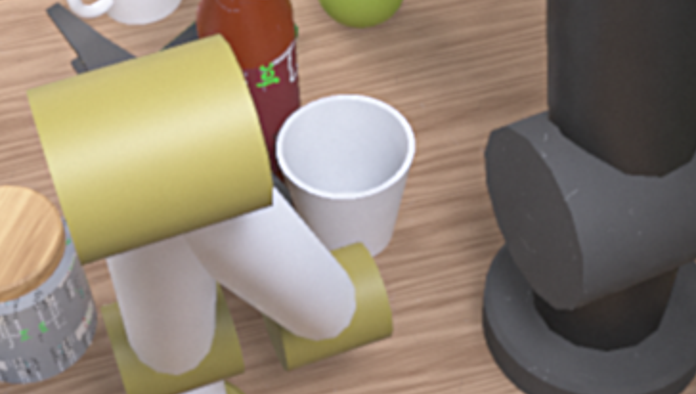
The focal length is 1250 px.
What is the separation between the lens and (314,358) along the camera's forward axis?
67.9 cm

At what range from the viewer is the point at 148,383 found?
62.5 cm

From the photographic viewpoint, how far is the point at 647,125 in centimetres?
61.7

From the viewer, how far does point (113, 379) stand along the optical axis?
786 millimetres
